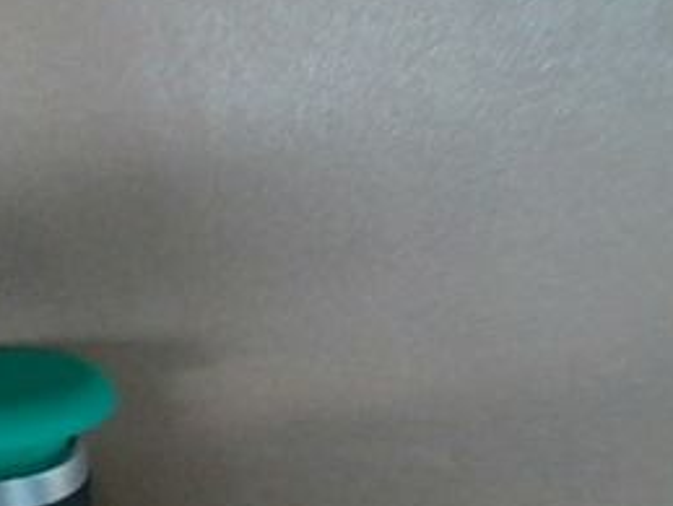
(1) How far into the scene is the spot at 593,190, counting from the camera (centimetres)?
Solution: It's about 18 cm away.
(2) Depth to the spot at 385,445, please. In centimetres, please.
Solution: The spot at 385,445 sits about 18 cm away.
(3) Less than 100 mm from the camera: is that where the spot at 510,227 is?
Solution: no
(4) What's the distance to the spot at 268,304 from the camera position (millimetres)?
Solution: Estimated at 179 mm.
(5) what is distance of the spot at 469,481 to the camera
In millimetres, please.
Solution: Estimated at 187 mm.
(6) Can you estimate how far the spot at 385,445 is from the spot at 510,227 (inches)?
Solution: Just about 2 in.
